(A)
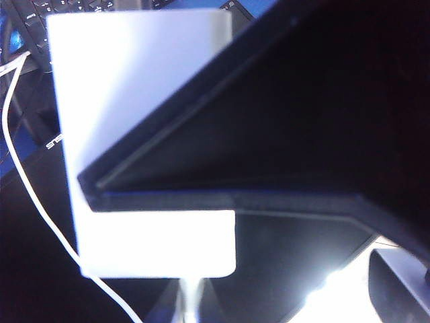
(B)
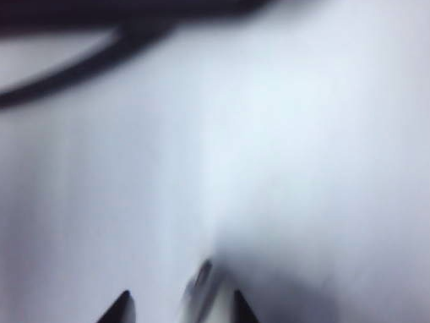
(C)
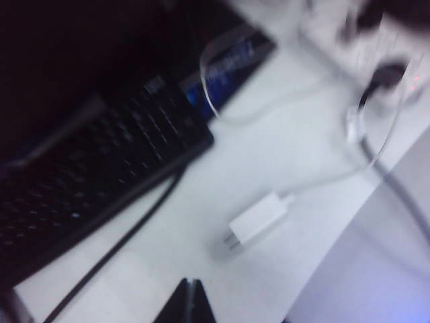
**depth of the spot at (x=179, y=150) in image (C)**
0.419 m

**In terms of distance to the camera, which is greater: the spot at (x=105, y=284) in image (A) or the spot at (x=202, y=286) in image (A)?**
the spot at (x=105, y=284) in image (A)

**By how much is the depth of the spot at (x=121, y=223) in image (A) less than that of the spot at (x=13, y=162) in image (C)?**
0.403 m

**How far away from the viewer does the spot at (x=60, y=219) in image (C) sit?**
0.418 m

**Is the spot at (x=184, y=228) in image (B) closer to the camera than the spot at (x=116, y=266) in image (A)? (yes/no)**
no

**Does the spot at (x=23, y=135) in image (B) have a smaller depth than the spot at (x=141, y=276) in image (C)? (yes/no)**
yes

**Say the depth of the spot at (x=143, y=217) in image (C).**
0.422 m

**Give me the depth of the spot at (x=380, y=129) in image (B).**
0.100 m

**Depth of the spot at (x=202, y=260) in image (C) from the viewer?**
0.396 m

